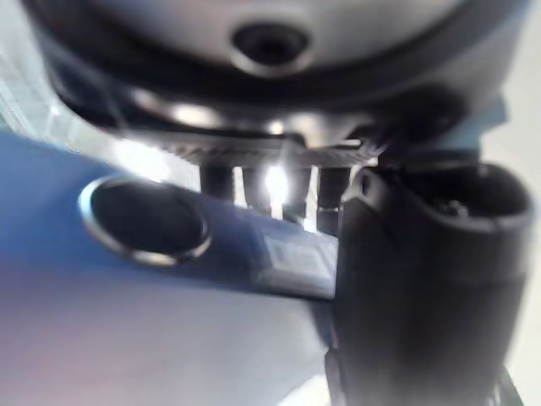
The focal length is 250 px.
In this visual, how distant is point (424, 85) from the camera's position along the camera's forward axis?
47mm

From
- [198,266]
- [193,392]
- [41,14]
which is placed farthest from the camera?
[193,392]

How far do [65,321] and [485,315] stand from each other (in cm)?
8.1

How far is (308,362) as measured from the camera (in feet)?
0.230

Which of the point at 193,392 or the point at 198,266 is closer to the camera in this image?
the point at 198,266

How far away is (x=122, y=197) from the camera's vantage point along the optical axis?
0.173 feet

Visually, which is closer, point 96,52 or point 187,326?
point 96,52

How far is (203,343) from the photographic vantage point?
7.3cm

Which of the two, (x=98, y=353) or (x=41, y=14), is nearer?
(x=41, y=14)

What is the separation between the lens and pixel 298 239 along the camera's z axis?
2.87 inches

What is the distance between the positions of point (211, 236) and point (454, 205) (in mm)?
50

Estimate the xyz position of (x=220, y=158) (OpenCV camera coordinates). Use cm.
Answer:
(-1.6, -1.5, 6.3)

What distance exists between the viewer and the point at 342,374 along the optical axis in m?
0.070

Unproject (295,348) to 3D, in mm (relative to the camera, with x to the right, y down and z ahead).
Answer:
(3, 33, 65)

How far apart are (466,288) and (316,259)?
0.131 feet

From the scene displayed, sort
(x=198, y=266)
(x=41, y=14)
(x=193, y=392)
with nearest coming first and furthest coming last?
(x=41, y=14) → (x=198, y=266) → (x=193, y=392)

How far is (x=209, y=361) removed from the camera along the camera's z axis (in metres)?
0.078

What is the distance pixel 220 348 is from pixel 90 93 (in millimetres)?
72

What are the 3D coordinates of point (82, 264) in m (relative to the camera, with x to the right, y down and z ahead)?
(-0.037, 0.008, 0.047)

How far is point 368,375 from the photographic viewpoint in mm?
63

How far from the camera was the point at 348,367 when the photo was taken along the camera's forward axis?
6.8 centimetres

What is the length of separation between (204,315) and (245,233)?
0.081 feet

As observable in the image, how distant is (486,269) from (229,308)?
57 mm
